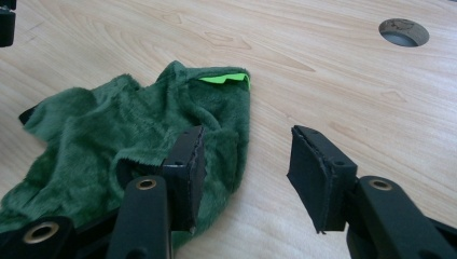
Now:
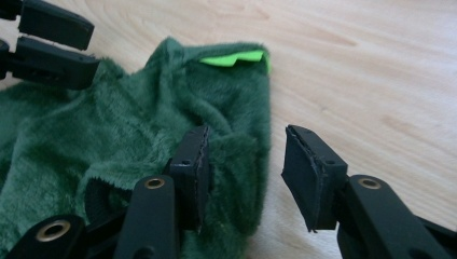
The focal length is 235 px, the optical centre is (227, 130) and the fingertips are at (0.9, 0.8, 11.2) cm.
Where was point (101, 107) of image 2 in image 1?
[124, 110]
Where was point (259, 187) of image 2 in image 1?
[239, 165]
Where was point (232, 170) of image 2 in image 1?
[220, 151]
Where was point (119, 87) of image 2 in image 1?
[137, 96]
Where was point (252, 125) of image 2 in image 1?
[236, 125]
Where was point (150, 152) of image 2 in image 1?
[162, 143]
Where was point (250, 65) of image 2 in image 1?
[236, 83]
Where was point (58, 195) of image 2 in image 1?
[97, 170]
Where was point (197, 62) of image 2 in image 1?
[197, 79]
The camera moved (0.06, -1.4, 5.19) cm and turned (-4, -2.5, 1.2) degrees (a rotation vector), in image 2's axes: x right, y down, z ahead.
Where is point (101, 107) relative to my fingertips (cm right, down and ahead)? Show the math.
Match in image 1: (124, 110)
Lens distortion: small
Without the rotation = (124, 110) rotated by (4, 2.5, -1.2) degrees = (135, 96)
Disparity in x = 135 - 101 = 34 px
Pixels from centre = 135 - 227 = -92 px
Depth = (focal length · move right - pixels from centre · move ahead) / disparity = (235 · 0.06 - (-92) · 5.19) / 34 = (14.1 - (-477.48)) / 34 = 491.58 / 34 = 14.5 cm
Right of the camera = (x - centre x) · depth / focal length = (101 - 227) · 14.5 / 235 = -7.8 cm
Down from the camera = (y - centre y) · depth / focal length = (107 - 130) · 14.5 / 235 = -1.4 cm
From the fingertips = (right, down, depth) - fingertips = (-7.8, -1.4, 14.5) - (0.9, 0.8, 11.2) = (-8.7, -2.2, 3.3) cm
Is that point where the fingertips would close? no
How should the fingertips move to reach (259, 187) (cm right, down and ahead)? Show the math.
Match in image 1: (239, 165)
Lens distortion: small
Without the rotation = (239, 165) rotated by (4, 2.5, -1.2) degrees = (250, 148)
Disparity in y = 148 - 187 = -39 px
Pixels from centre = 148 - 130 = 18 px
Depth = (focal length · move down - pixels from centre · move ahead) / disparity = (235 · (-1.4) - 18 · 5.19) / (-39) = (-329 - 93.42) / (-39) = -422.42 / (-39) = 10.8 cm
Right of the camera = (x - centre x) · depth / focal length = (259 - 227) · 10.8 / 235 = 1.5 cm
Down from the camera = (y - centre y) · depth / focal length = (187 - 130) · 10.8 / 235 = 2.6 cm
From the fingertips = (right, down, depth) - fingertips = (1.5, 2.6, 10.8) - (0.9, 0.8, 11.2) = (0.6, 1.8, -0.4) cm
Is that point where the fingertips would close? maybe
